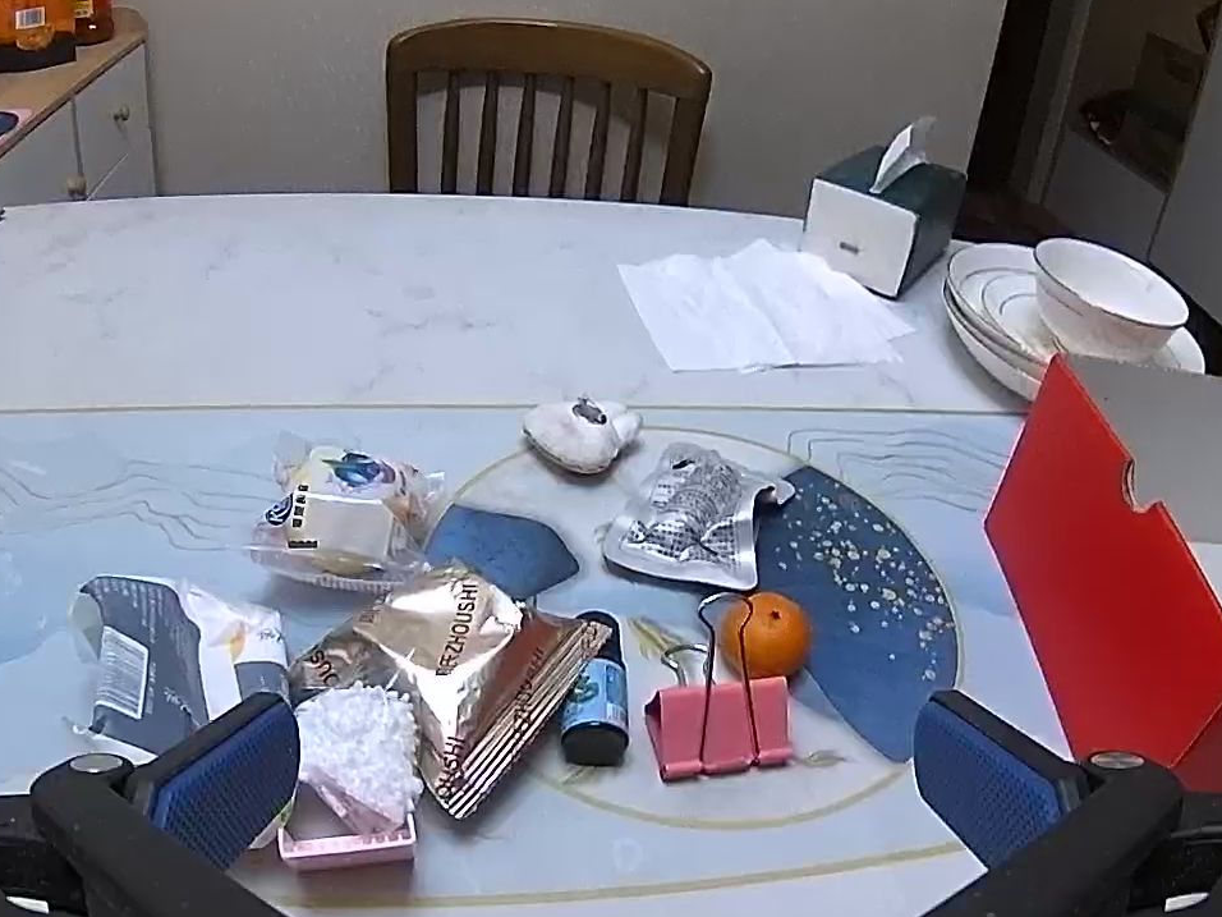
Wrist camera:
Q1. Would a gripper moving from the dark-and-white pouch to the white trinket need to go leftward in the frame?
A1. no

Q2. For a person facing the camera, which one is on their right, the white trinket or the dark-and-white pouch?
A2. the dark-and-white pouch

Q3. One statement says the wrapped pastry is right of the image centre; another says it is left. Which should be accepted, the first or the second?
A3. the second

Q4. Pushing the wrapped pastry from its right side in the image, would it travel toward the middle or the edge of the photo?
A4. the edge

